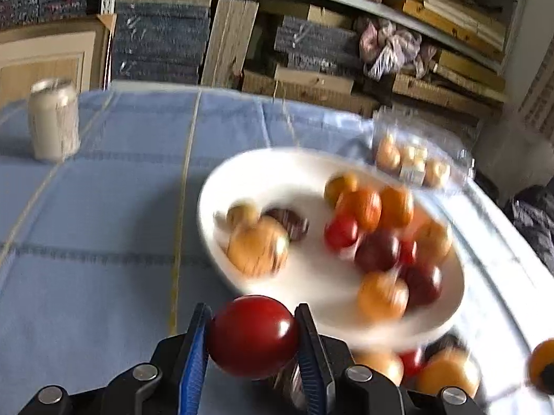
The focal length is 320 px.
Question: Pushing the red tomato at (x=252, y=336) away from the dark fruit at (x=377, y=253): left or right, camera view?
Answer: Left.

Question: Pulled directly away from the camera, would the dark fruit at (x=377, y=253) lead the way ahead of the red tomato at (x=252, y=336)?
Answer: Yes.

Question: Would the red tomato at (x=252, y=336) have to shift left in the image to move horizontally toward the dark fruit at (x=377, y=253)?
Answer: No.

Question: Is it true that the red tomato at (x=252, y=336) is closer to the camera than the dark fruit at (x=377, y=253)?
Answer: Yes.

